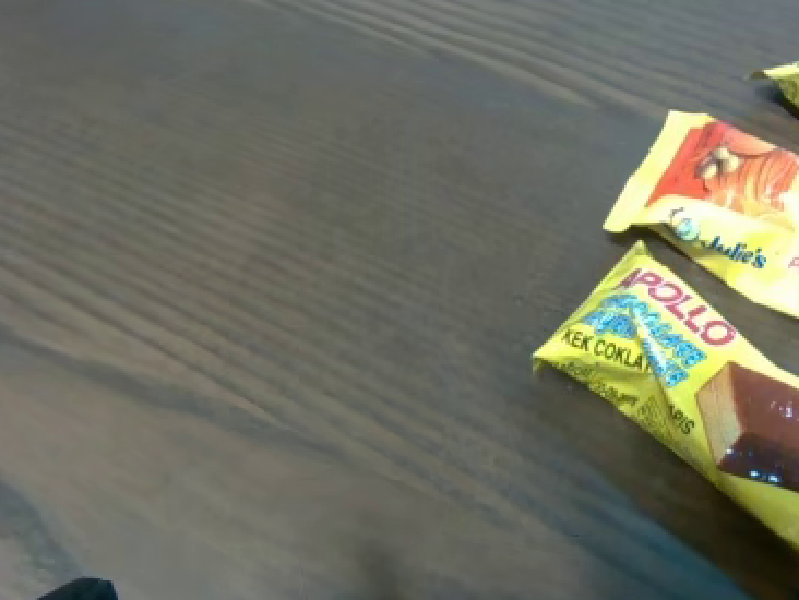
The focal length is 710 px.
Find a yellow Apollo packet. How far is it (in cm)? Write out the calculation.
Pixel: (795, 454)
Edges: (712, 478), (790, 376)
Apparent size = √((790 - 712)² + (478 - 376)²) = 128 px
Real size ≈ 3.4 cm
Depth = focal length · real size / apparent size = 710 · 3.4 / 128 = 18.9 cm
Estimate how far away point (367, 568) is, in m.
0.189
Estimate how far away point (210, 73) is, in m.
0.294
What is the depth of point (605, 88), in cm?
29.5
